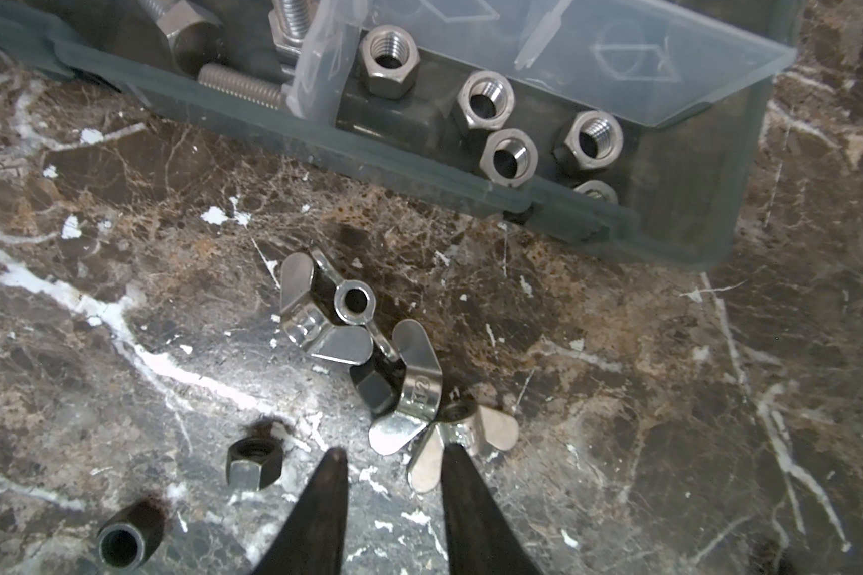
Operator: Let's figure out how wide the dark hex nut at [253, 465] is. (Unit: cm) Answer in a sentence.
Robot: The estimated width of the dark hex nut at [253, 465] is 2.1 cm.
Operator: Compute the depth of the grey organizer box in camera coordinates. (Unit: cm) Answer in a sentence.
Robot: The camera is separated from the grey organizer box by 13.2 cm.
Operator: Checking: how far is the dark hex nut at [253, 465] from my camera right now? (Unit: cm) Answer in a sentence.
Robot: The estimated depth of the dark hex nut at [253, 465] from the camera is 13.4 cm.
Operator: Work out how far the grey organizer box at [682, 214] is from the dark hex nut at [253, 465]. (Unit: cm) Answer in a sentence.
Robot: Going straight from the grey organizer box at [682, 214] to the dark hex nut at [253, 465] covers 19.2 cm.
